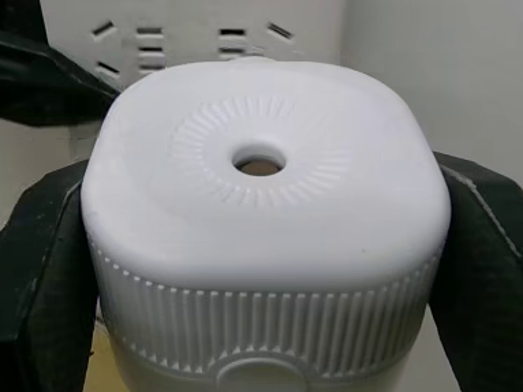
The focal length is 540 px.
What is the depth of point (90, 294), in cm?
8.2
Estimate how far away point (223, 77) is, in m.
0.103
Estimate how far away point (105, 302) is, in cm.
7.8
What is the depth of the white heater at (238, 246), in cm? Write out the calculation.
True span ~ 4.8 cm
Edge pixels: (90, 246), (443, 246)
Span in pixels = 443 - 90 = 353 px
Distance = focal length * true span / span in pixels = 540 * 4.8 / 353 = 7.3 cm
